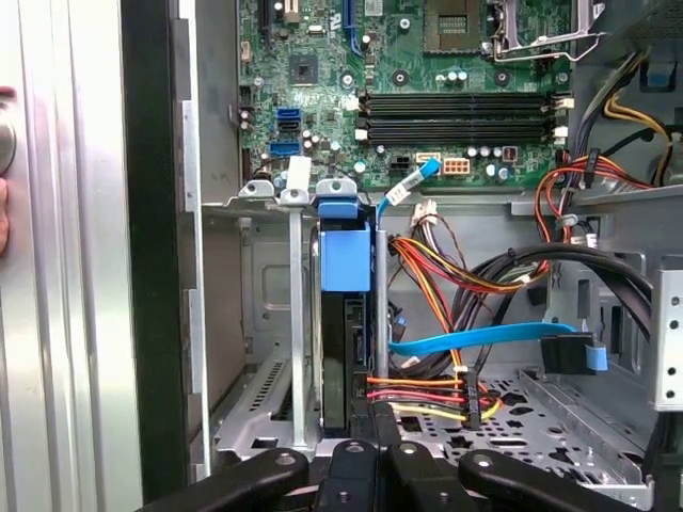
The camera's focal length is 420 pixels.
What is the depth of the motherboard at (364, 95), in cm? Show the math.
True size ~ 23.4 cm
Edge pixels: (240, 95), (562, 95)
Apparent size = 562 - 240 = 322 px
Depth = focal length * true size / apparent size = 420 * 23.4 / 322 = 30.5 cm
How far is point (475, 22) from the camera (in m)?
0.308
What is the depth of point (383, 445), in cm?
12.4
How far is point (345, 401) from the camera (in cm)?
19.1
